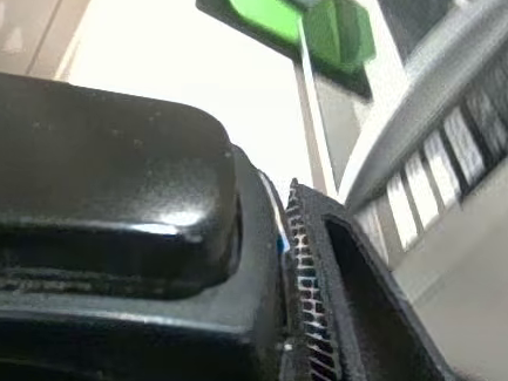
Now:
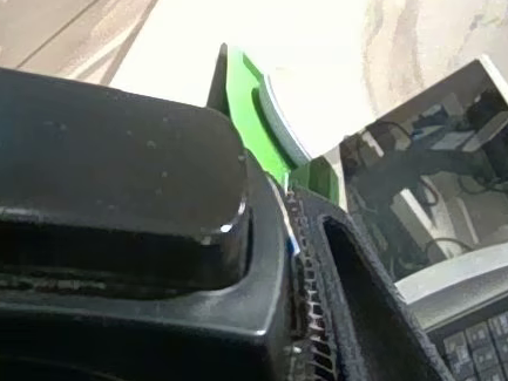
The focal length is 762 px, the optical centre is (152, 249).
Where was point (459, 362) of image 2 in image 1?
[483, 116]
